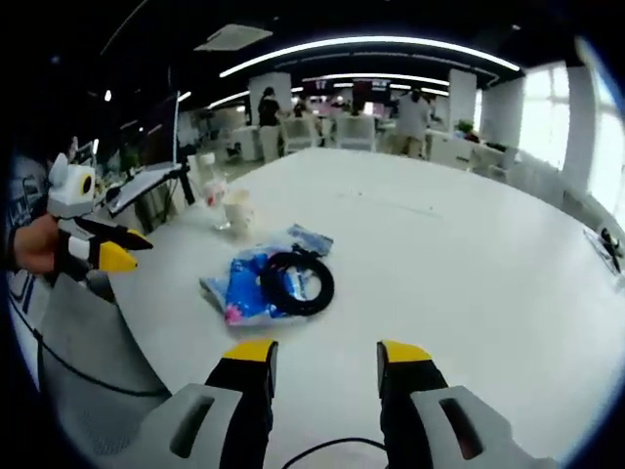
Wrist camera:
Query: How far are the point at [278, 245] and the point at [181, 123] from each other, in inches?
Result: 202.3 inches.
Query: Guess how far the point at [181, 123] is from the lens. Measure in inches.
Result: 130.8 inches.
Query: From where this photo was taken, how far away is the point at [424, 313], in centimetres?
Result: 25.5 centimetres.
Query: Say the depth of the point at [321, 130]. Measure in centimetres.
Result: 282.5 centimetres.
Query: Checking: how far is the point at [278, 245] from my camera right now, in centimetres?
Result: 37.4 centimetres.
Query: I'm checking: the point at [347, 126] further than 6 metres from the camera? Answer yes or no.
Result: No.
